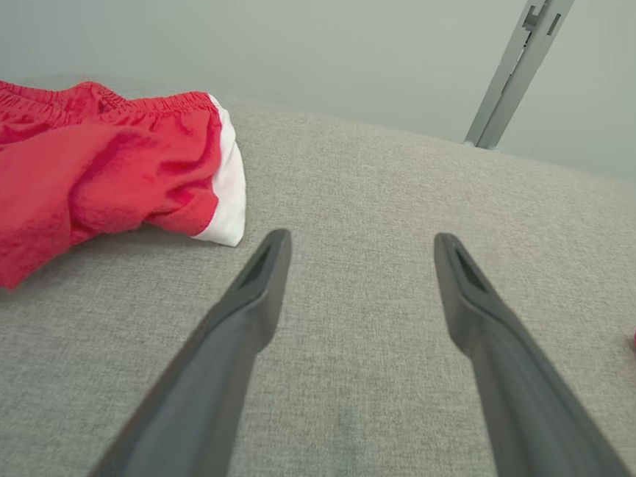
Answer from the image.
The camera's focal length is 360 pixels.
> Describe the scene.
Two grey gripper fingers reach in over a grey, textured surface. A crumpled red fabric item with a white edge lies at the left, and a grey metal post stands at the back against a pale background. A small bit of something red is just visible at the right edge.
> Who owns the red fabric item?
I can't tell from the photo who owns it.
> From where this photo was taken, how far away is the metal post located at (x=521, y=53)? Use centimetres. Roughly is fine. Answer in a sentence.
From where the picture was taken, the metal post located at (x=521, y=53) is about 58 centimetres away.
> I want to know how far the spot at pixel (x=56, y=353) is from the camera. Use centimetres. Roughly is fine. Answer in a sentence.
The estimated depth of the spot at pixel (x=56, y=353) from the camera is 16 centimetres.
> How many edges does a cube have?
A cube has 12 edges.
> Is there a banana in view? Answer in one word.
No
